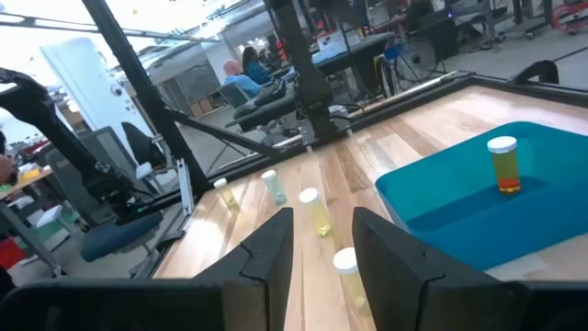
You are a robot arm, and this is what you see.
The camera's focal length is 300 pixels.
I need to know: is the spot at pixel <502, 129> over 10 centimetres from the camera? yes
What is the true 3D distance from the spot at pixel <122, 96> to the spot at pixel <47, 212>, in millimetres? 1489 millimetres
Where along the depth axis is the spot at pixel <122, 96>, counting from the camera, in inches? 137 inches
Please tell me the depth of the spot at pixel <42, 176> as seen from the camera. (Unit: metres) 2.77 metres
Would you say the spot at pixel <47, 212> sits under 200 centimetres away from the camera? no
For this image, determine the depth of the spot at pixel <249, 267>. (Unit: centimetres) 6 centimetres
